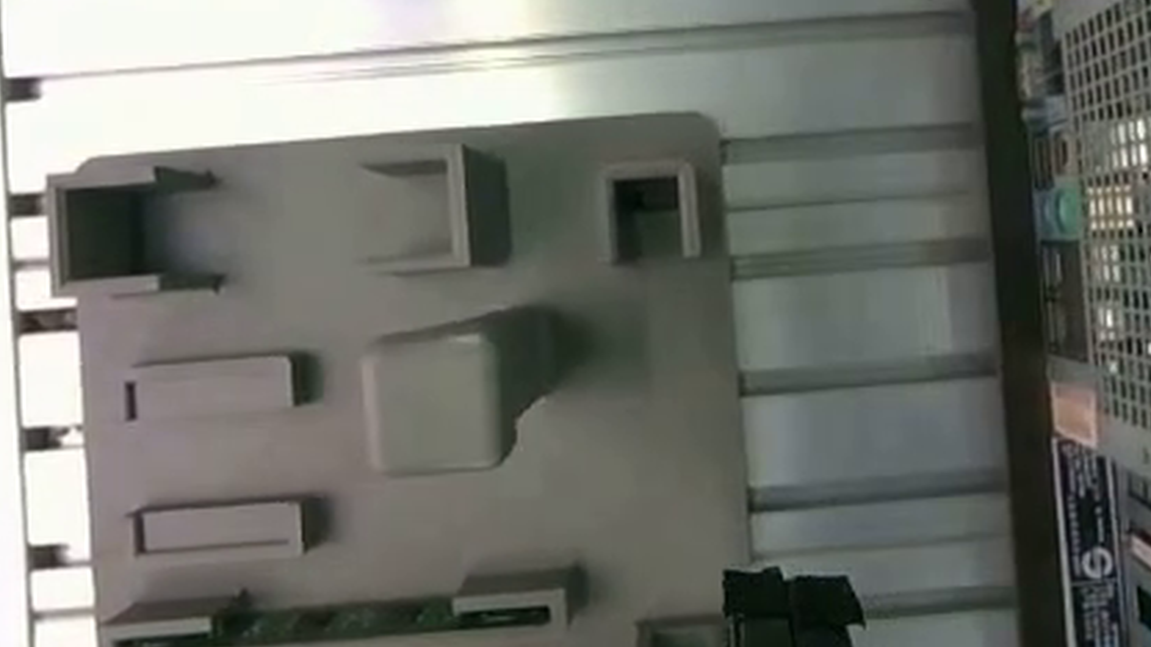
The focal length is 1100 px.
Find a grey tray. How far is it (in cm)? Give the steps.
Location: (643, 441)
Edge pixels: (86, 480), (742, 421)
Apparent span = sqrt((742 - 86)**2 + (480 - 421)**2) = 659 px
Actual span ~ 21.8 cm
Depth = focal length * actual span / apparent span = 1100 * 21.8 / 659 = 36.4 cm
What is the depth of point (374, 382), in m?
0.227
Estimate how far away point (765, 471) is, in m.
0.372
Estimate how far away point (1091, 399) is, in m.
0.321
